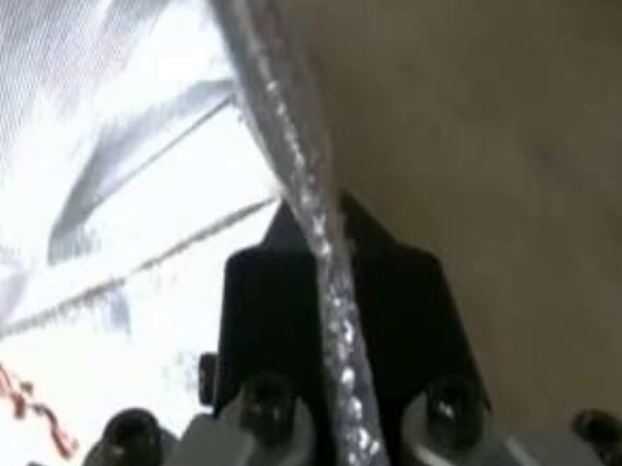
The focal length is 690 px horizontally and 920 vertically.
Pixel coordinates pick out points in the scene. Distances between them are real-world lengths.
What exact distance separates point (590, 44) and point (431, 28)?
0.153m

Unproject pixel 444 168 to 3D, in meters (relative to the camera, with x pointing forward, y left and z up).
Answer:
(0.566, -0.108, 0.040)

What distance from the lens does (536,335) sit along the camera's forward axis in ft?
1.655

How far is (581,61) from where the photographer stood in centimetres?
64.6

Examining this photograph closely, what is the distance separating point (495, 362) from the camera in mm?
492

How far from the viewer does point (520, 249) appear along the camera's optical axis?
21.18 inches

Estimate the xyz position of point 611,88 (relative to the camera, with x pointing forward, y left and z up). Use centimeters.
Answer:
(63.7, -27.3, 9.9)

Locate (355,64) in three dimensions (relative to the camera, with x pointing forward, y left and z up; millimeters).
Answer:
(601, -39, 111)

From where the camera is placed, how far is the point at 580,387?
494mm

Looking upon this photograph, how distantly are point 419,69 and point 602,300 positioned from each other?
0.682ft

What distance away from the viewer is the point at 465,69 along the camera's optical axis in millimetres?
618

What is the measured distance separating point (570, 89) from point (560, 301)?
0.179 meters

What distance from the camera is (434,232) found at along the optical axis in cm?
53.3

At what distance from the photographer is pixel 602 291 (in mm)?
532

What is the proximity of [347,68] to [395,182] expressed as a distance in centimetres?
9.8

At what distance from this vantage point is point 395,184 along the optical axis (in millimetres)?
550
